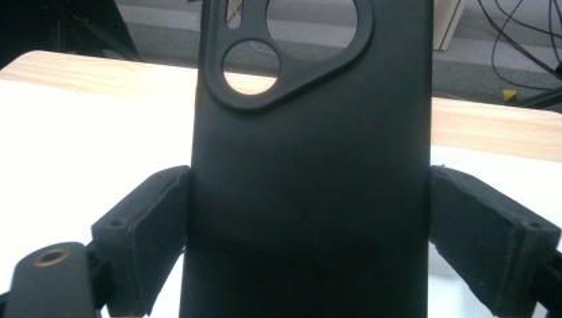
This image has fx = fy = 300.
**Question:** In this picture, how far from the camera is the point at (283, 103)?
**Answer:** around 0.087 metres

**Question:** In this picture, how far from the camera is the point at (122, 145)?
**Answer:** around 0.328 metres

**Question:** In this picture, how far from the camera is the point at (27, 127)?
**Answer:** around 0.355 metres

